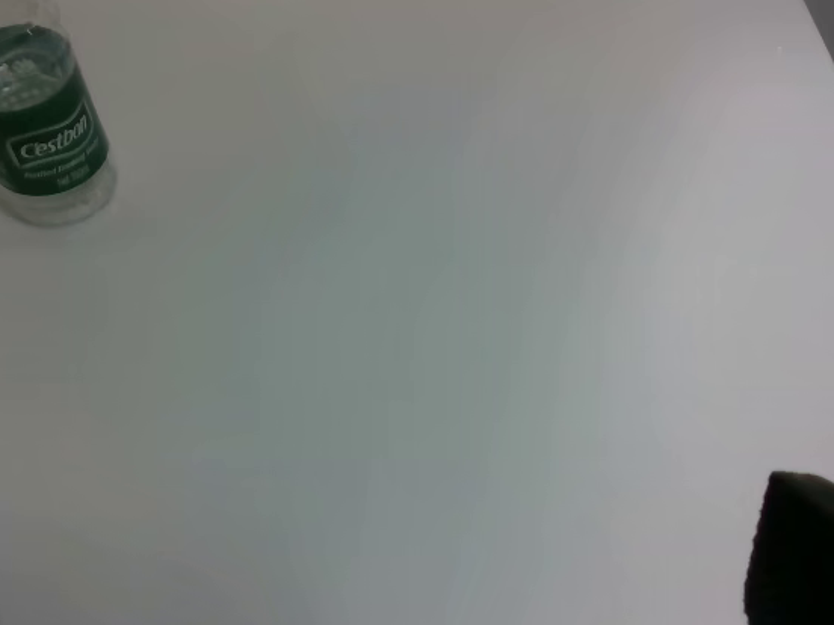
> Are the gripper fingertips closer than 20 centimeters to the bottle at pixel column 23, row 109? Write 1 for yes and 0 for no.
0
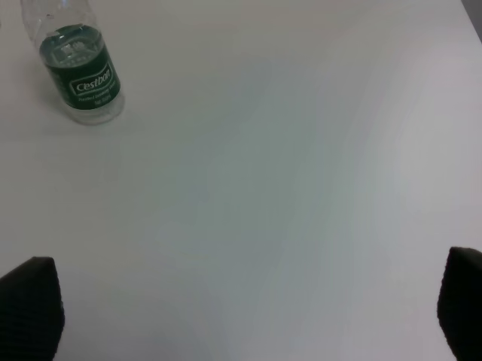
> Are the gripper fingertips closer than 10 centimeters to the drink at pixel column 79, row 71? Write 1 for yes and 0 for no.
0
